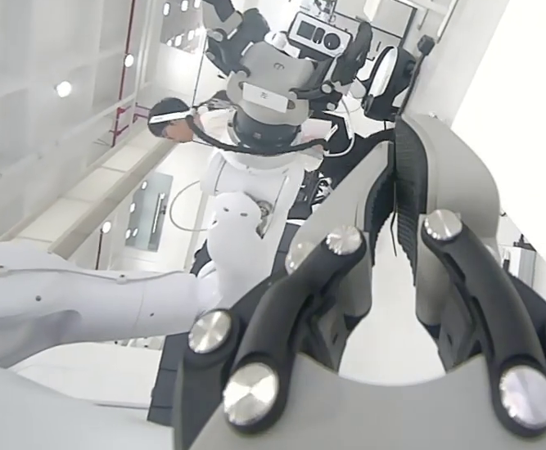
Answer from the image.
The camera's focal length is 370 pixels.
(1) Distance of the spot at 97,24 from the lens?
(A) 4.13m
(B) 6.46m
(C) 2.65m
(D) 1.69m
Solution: B
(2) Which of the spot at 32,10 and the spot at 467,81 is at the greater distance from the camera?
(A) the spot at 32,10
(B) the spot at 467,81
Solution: A
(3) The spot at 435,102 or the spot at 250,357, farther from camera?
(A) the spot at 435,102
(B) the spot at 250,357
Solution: A
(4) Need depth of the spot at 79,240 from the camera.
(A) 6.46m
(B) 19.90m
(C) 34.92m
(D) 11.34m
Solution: A
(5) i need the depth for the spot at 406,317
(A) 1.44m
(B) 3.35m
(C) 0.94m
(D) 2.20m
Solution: D
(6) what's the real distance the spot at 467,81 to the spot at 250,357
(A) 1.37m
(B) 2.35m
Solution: B
